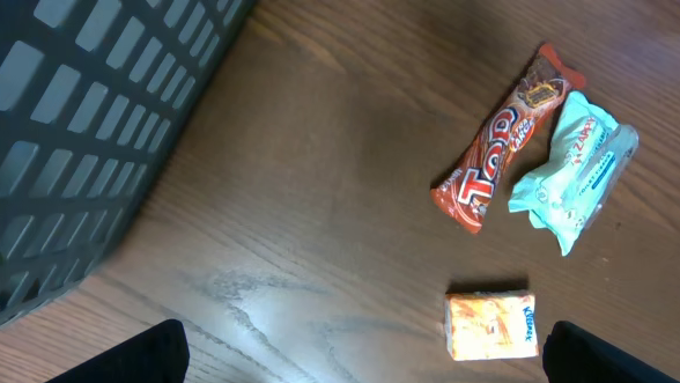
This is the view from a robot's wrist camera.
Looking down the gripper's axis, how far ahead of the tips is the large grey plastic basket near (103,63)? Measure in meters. Around 0.117 m to go.
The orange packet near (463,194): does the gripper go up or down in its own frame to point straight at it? To aim directly at the orange packet near (463,194), the end effector must shift, in its own frame, down.
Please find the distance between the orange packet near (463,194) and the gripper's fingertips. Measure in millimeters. Distance is 238 mm.
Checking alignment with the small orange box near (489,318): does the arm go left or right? Right, I think.
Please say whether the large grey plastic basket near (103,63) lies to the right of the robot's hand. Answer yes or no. No
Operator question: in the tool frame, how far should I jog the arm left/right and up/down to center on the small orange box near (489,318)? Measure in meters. It's 0.103 m right and 0.144 m down in the gripper's frame.
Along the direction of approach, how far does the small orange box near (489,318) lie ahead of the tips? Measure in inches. Around 6.6 in forward.
